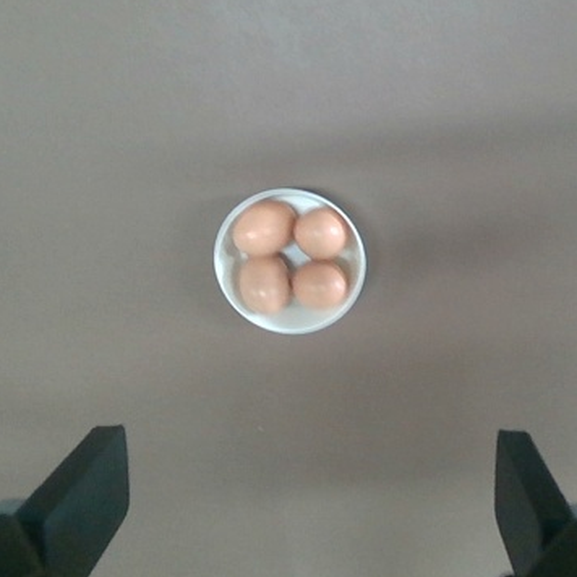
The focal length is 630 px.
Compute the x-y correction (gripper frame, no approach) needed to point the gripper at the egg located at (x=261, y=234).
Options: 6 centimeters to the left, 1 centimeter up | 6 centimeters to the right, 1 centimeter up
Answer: 6 centimeters to the left, 1 centimeter up
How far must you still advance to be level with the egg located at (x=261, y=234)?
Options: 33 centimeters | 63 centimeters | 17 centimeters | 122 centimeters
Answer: 33 centimeters
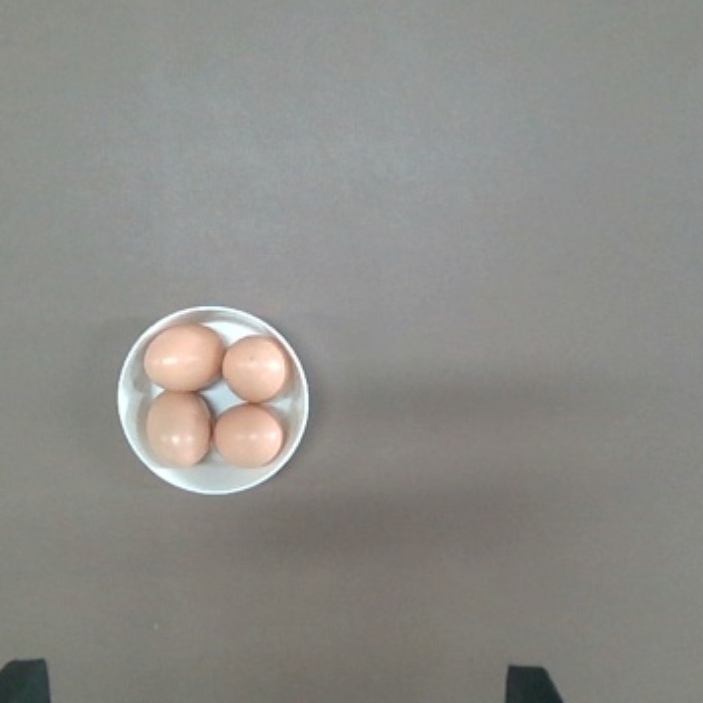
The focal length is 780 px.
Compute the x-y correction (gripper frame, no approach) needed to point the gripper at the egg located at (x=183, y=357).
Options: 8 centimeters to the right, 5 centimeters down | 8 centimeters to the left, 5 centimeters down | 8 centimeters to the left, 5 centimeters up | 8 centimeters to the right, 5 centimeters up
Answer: 8 centimeters to the left, 5 centimeters up
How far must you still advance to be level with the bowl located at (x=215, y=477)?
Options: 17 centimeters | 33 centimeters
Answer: 33 centimeters
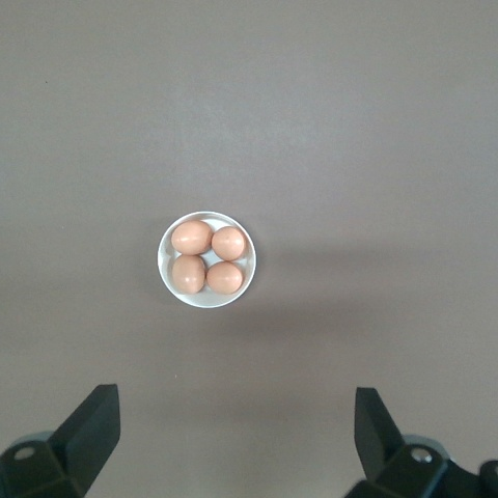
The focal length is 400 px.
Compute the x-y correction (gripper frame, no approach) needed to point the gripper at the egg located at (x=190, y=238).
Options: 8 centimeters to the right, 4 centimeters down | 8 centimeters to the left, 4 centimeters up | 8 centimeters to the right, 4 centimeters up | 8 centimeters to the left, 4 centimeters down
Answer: 8 centimeters to the left, 4 centimeters up
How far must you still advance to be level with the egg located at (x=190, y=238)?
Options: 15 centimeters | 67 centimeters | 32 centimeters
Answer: 32 centimeters
